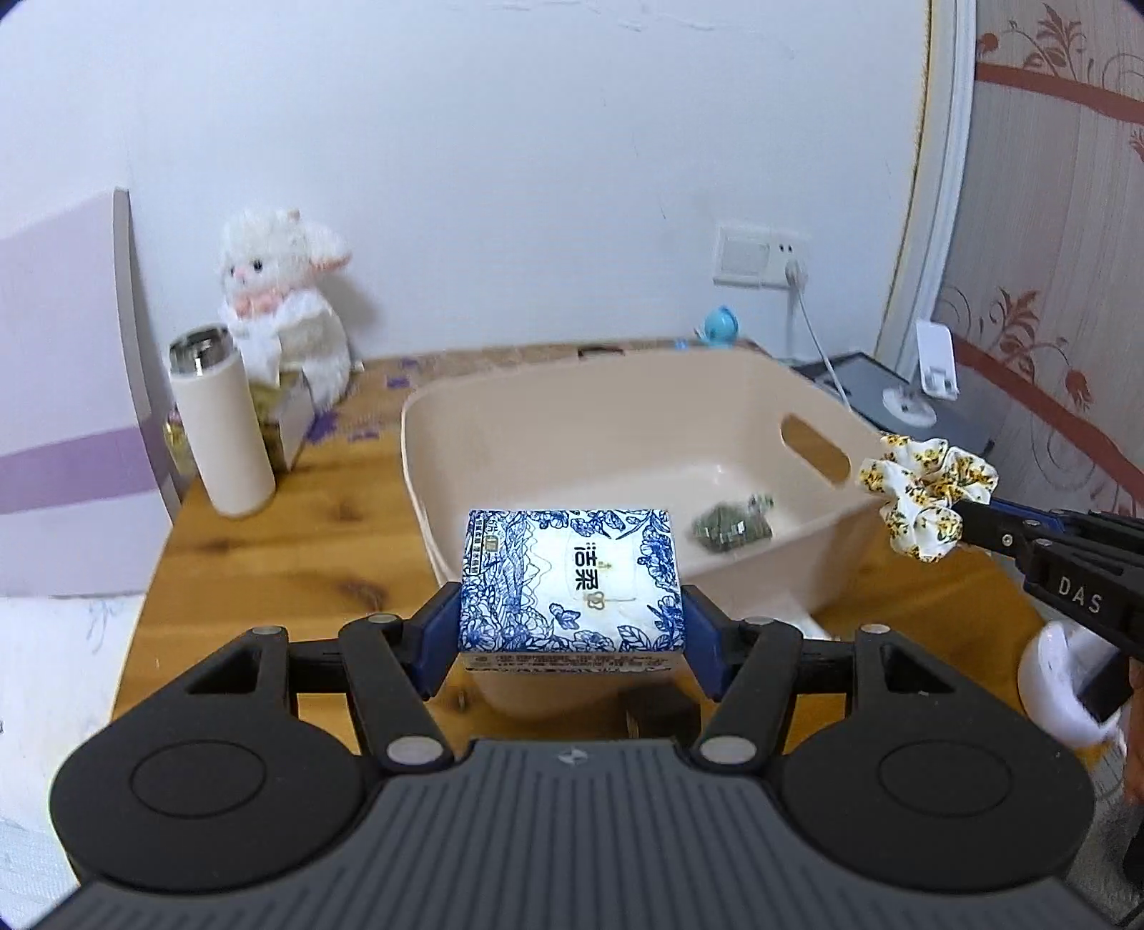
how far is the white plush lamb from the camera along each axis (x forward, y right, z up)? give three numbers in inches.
(17.7, -11.2, 5.5)
